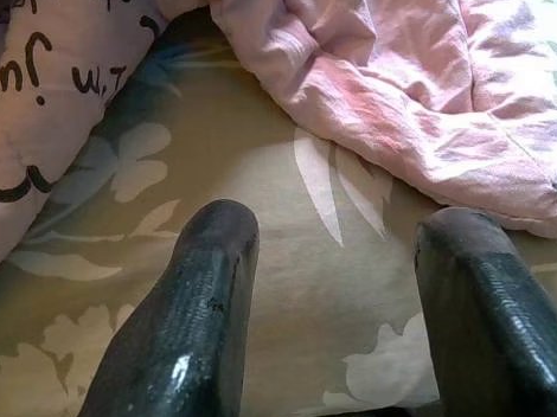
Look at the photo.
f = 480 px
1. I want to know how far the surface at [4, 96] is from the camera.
about 7.3 inches
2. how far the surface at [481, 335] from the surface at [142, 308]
about 1.8 inches
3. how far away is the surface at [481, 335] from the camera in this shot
about 2.6 inches
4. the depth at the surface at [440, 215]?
about 3.9 inches
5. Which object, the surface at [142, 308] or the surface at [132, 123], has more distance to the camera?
the surface at [132, 123]
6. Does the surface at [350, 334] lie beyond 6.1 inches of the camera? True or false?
true
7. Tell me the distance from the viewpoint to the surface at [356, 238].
about 9.0 inches
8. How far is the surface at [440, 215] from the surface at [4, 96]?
about 6.6 inches
